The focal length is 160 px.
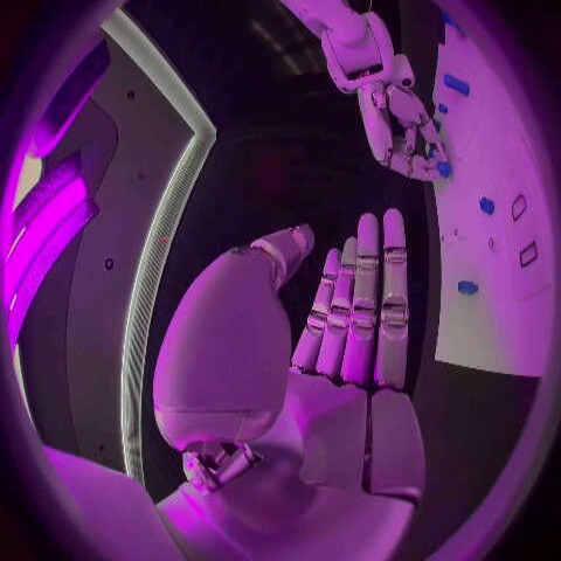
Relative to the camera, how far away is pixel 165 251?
108.8 centimetres

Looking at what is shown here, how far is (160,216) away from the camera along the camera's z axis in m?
1.024

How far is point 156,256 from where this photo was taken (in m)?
1.026

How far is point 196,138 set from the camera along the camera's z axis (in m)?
1.142

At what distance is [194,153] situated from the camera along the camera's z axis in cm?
115.1

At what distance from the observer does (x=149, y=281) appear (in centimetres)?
99.1

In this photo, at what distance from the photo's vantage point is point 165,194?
1.027 meters
